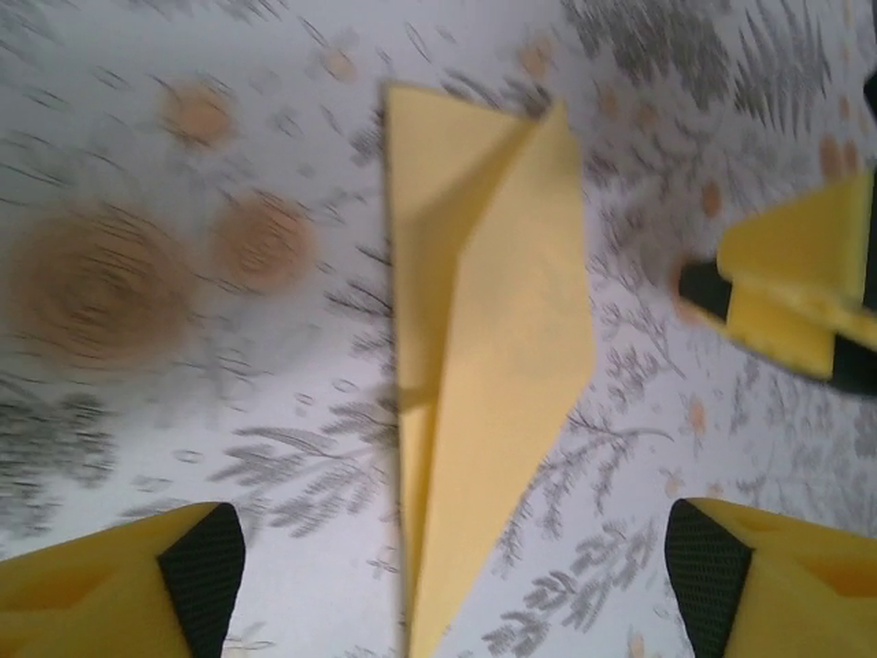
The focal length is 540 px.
### On which side, left or right, of the fingers is the paper plane seen at (483, 344)? Tell me briefly.
I'm going with right.

### How much more forward travel do the fingers need to be level with the paper plane seen at (483, 344)? Roughly is fine. Tell me briefly.
4 inches ahead.

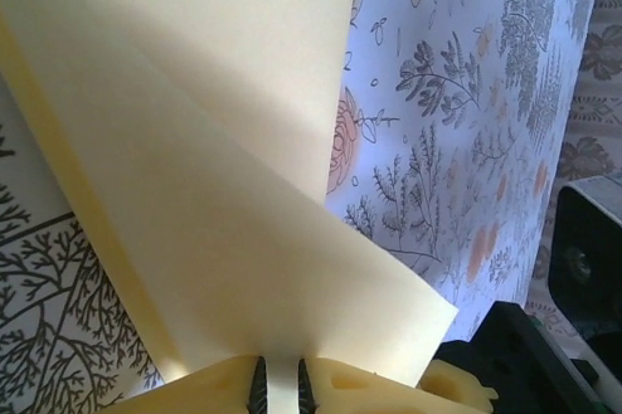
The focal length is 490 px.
### On which side, left or right, of the fingers is the paper plane seen at (207, 186)? Tell me briefly.
I'm going with left.

